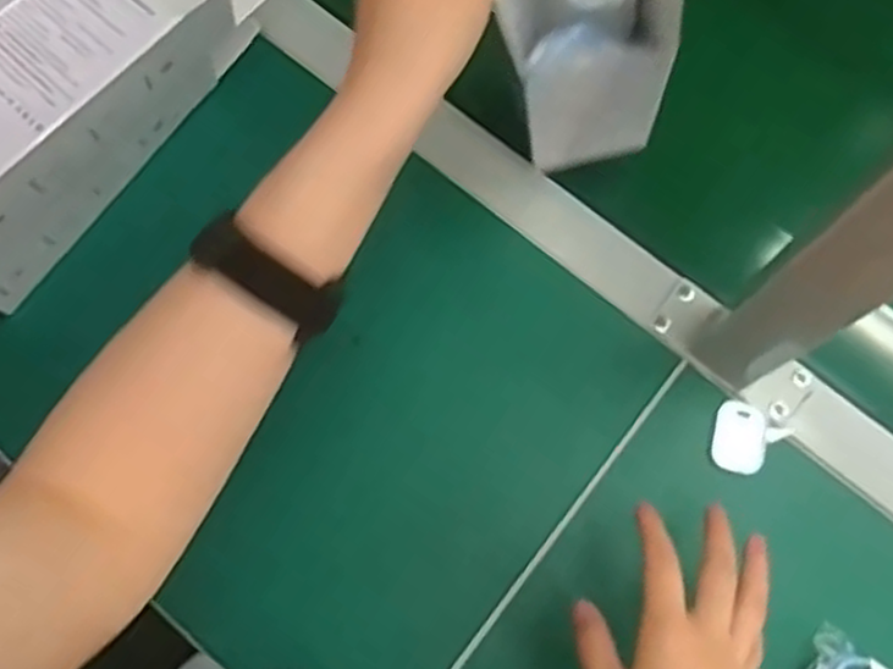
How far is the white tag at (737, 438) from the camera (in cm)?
54.0
